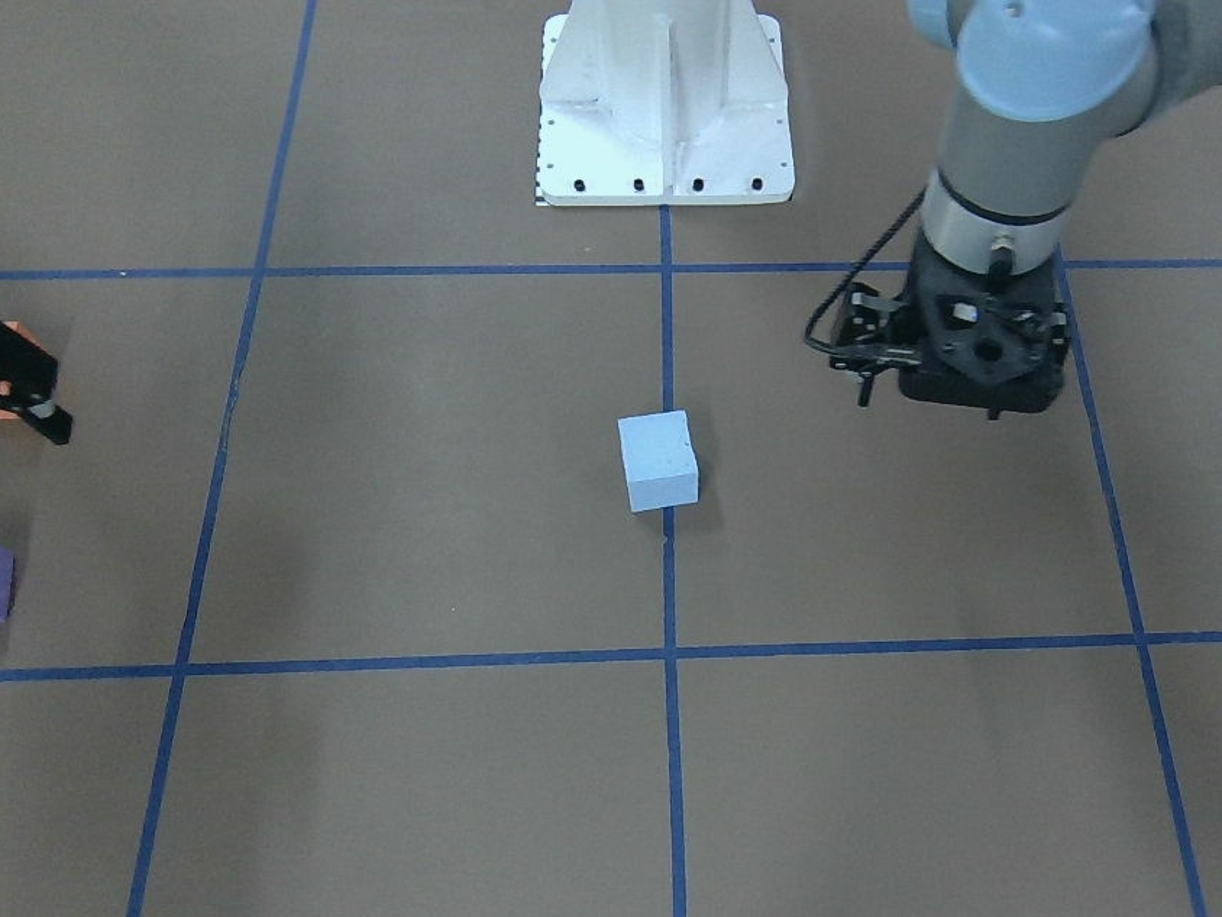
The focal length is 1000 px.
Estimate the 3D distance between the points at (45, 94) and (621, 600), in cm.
84.2
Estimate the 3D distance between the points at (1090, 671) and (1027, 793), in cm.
12.0
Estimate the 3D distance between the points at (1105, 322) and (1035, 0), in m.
0.63
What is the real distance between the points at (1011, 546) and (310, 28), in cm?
94.2
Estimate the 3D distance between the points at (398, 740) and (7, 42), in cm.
90.6
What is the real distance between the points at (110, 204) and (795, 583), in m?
0.78
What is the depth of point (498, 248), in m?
1.00
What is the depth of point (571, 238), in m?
1.01
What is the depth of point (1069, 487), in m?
0.92
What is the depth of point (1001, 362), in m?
0.53
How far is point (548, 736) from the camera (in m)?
0.80
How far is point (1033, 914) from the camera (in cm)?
76.1
